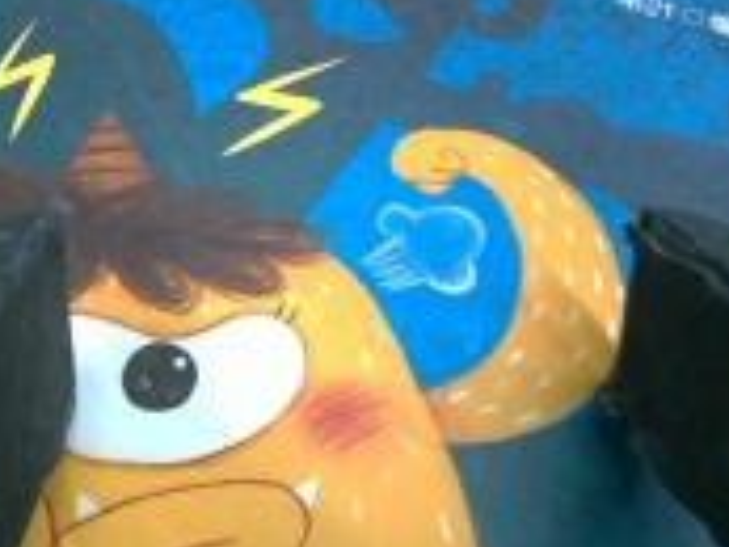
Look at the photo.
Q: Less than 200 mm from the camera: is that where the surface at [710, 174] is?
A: yes
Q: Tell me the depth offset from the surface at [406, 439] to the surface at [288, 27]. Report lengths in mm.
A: about 26 mm
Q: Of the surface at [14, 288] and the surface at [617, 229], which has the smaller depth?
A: the surface at [14, 288]
